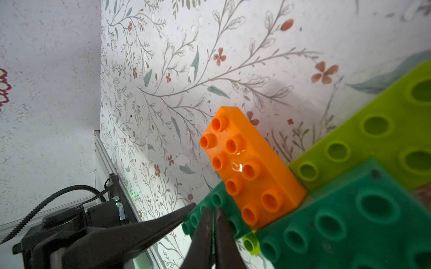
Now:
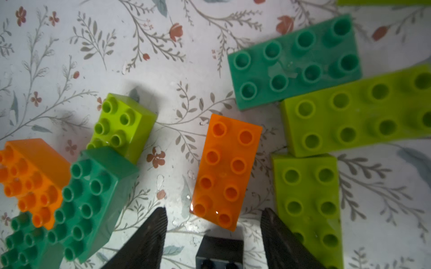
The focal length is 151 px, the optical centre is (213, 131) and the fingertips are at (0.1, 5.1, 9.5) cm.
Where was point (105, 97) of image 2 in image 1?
[333, 61]
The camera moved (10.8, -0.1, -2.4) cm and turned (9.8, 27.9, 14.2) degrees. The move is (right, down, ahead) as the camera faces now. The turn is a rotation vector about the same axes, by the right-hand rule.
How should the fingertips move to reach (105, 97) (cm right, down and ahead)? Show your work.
In image 1: (333, 61)
Lens distortion: small
With the camera's turn undone = (333, 61) rotated by (-9.8, -27.9, -14.2) degrees = (226, 87)
Disparity in x = 226 − 105 = 121 px
Pixels from centre = 226 − 213 = 13 px
Depth = (focal length × move right − pixels from centre × move ahead) / disparity = (151 × 10.8 − 13 × (-2.4)) / 121 = (1630.8 − (-31.2)) / 121 = 1662 / 121 = 13.7 cm
Right of the camera ≈ -9.9 cm
Down from the camera ≈ -2.9 cm
Offset = (right, down, depth) − fingertips = (-9.9, -2.9, 13.7) − (0.1, 5.1, 9.5) = (-10.0, -8.0, 4.2) cm
Is that point where the fingertips would close? no
